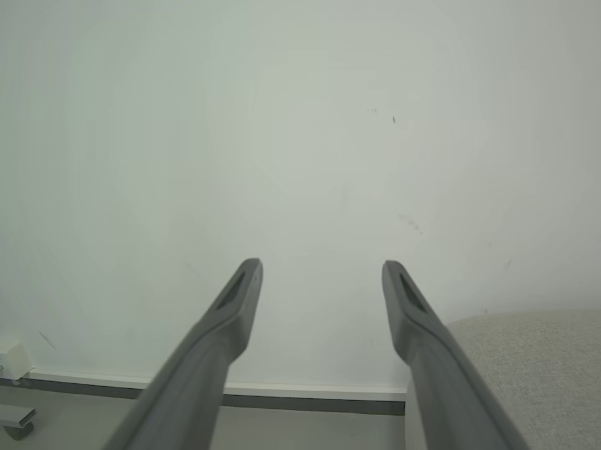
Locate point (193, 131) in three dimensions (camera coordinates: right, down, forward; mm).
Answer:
(-180, -157, 542)

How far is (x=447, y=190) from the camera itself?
18.55 inches

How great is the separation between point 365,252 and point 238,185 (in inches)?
10.00

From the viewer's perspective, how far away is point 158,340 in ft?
2.328

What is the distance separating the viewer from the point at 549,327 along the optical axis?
0.318 metres

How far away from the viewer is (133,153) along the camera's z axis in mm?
579

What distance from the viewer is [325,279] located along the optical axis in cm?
56.7

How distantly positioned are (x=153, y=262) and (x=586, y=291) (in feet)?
2.672

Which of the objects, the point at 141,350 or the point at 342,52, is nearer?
the point at 342,52

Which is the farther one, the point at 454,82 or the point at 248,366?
the point at 248,366

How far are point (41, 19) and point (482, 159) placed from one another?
76.1cm

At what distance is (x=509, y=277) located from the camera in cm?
48.6

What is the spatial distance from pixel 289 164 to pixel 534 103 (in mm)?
374

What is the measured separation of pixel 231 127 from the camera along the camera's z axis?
0.524 metres

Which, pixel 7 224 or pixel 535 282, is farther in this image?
pixel 7 224

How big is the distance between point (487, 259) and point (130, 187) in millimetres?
660

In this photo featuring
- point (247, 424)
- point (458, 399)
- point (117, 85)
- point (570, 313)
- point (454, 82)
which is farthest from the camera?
point (247, 424)

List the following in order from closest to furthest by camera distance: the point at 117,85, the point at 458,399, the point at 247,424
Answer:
the point at 458,399
the point at 117,85
the point at 247,424

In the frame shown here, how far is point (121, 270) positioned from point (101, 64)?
39.0cm

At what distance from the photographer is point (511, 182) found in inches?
17.52

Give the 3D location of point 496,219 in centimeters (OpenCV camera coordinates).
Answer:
(31.7, -1.0, 46.6)

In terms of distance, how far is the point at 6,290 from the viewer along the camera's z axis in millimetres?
772

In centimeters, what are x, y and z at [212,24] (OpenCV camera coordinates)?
(-13.2, -30.1, 48.5)
